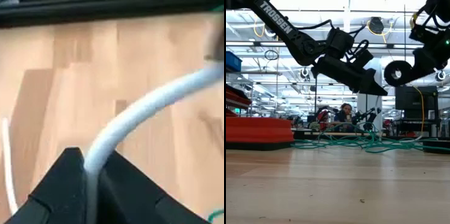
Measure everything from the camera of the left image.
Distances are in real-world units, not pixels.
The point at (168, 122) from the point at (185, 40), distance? 4.2 in
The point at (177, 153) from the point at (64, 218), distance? 9.1 in
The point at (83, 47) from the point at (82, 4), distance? 2.2 in
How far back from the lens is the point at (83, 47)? 15.1 in
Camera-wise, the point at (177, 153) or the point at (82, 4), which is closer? The point at (177, 153)
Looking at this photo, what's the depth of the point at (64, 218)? 2.6 in
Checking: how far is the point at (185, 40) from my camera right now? 14.9 in
